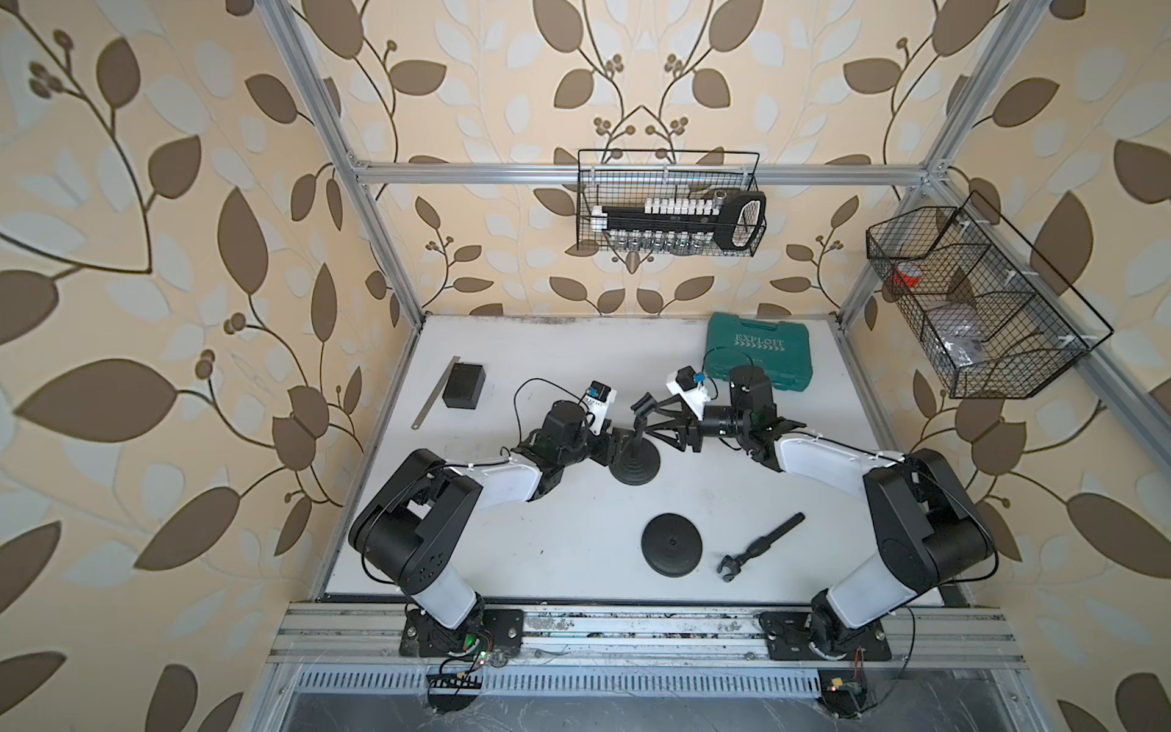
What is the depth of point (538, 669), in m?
0.72
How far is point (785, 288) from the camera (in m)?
1.19
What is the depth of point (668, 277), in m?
1.16
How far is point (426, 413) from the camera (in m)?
1.04
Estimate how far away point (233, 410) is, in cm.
65.3
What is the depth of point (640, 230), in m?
0.87
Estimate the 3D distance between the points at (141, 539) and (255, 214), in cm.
47.5
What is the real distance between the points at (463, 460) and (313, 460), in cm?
49.5
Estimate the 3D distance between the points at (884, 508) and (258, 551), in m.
0.89
